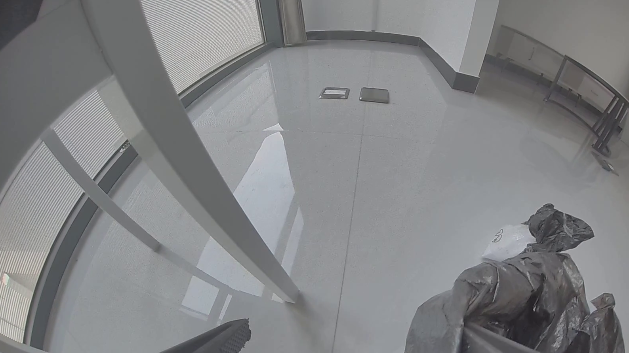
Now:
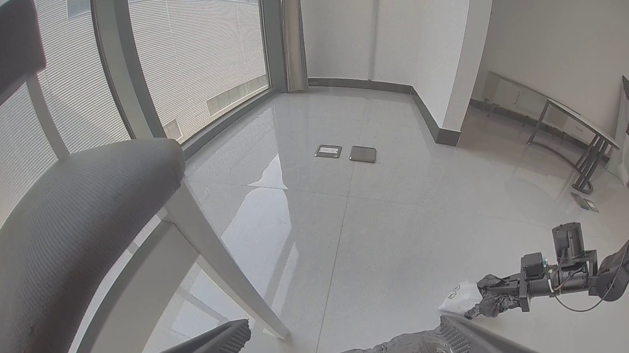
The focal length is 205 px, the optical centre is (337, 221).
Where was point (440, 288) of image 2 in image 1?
[480, 235]
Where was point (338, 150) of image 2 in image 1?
[345, 91]
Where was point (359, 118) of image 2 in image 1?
[366, 65]
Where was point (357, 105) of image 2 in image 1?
[361, 54]
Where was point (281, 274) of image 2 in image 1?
[288, 223]
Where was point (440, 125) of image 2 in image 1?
[456, 69]
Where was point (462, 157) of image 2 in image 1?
[481, 104]
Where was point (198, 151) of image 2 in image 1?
[192, 103]
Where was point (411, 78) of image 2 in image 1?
[419, 28]
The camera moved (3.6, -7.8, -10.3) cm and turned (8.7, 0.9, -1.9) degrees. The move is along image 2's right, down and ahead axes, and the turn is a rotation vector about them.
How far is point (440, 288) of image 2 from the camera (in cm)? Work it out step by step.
Same point in image 1: (480, 235)
Lens distortion: too large to triangulate
Estimated depth ≈ 50.2 cm
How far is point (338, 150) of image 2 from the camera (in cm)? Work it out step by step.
Same point in image 1: (345, 91)
Lens distortion: too large to triangulate
Estimated depth ≈ 97.9 cm
